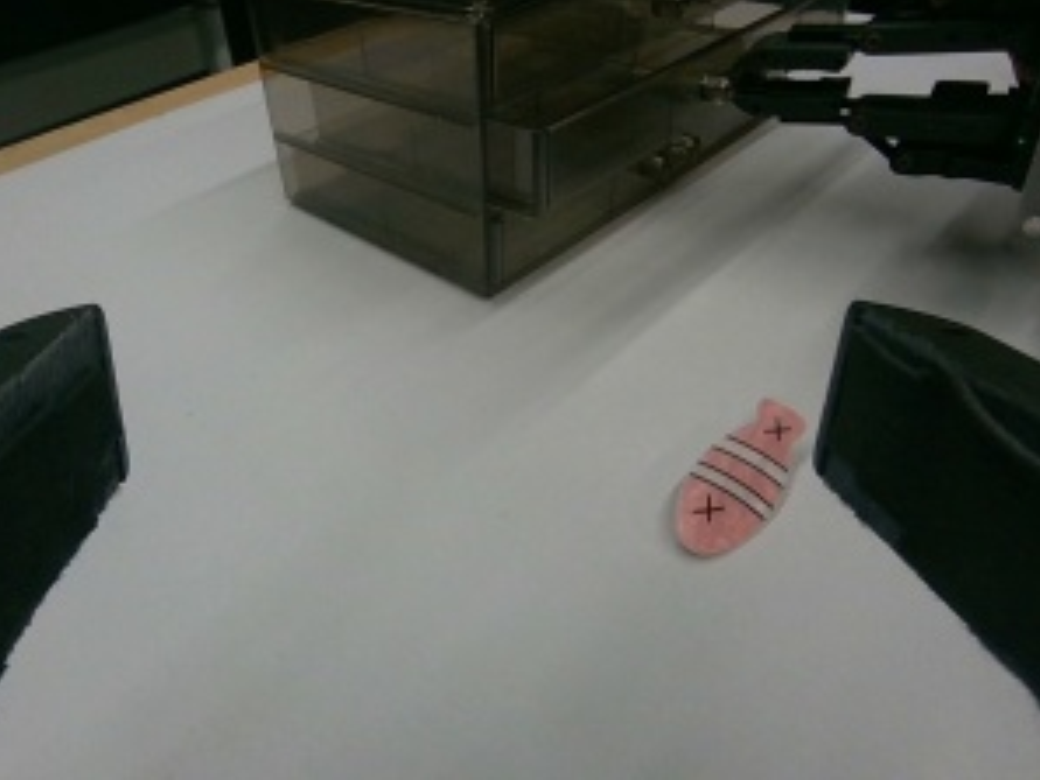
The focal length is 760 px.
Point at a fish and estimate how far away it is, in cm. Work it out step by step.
Position in the image: (733, 487)
Opposite edges: (709, 449), (775, 516)
Span in pixels = √((775 - 709)² + (516 - 449)²) = 94 px
True span ≈ 2.4 cm
Distance = focal length × true span / span in pixels = 760 × 2.4 / 94 = 19.4 cm
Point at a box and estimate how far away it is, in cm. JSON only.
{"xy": [495, 89], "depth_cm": 25.0}
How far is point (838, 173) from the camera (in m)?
0.36
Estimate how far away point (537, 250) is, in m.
0.31
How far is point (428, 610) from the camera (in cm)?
19.2
